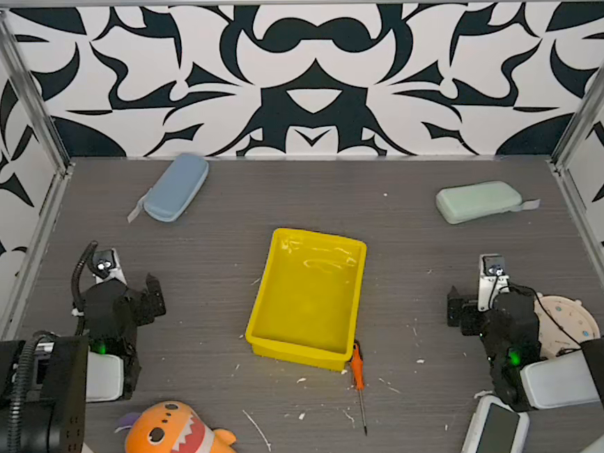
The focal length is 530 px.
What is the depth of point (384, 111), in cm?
118.8
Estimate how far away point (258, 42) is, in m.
1.057
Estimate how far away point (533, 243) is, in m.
1.118
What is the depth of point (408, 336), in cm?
96.2
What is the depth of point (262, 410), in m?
0.870
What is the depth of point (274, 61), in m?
1.085
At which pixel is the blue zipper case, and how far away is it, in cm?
(170, 195), 113.9 cm
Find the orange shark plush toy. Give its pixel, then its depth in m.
(168, 447), 0.746 m
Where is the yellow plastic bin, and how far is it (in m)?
(306, 312), 0.979 m
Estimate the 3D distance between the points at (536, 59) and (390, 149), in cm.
35.9
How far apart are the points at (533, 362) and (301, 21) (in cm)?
72.0
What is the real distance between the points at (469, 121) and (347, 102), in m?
0.289
